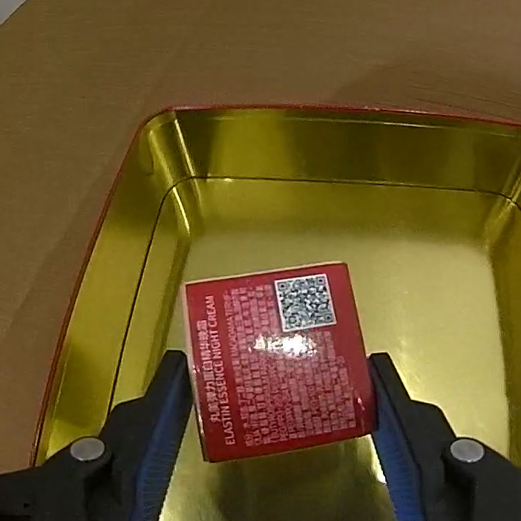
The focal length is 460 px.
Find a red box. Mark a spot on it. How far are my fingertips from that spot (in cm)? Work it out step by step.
Where the fingertips would meet: at (274, 356), depth ≈ 13.1 cm
Red box: at (275, 344), depth ≈ 10.8 cm
Forward = object depth - fingertip depth = 10.8 - 13.1 = -2.3 cm
Right of the fingertips ≈ 0.0 cm
Down from the fingertips ≈ -0.9 cm
Total distance = sqrt(forward^2 + right^2 + down^2) = sqrt((-2.3)^2 + 0.0^2 + (-0.9)^2) = 2.5 cm
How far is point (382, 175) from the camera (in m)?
0.20
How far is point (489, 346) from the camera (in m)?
0.16
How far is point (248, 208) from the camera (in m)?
0.21
